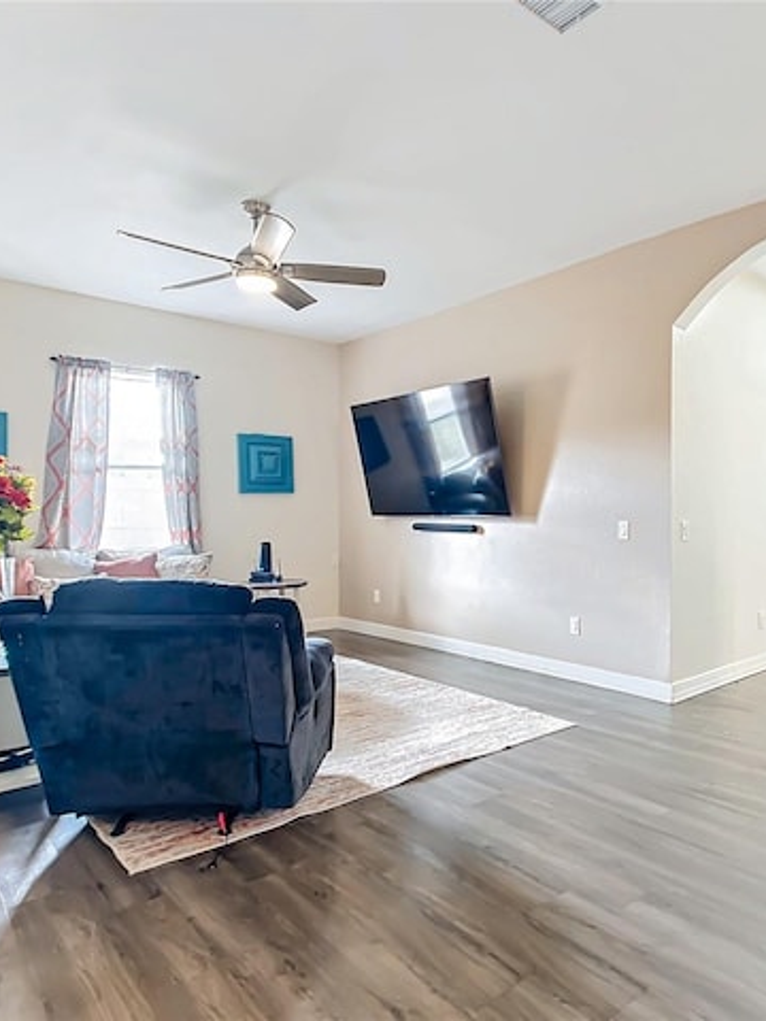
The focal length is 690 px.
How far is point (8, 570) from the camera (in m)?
3.074
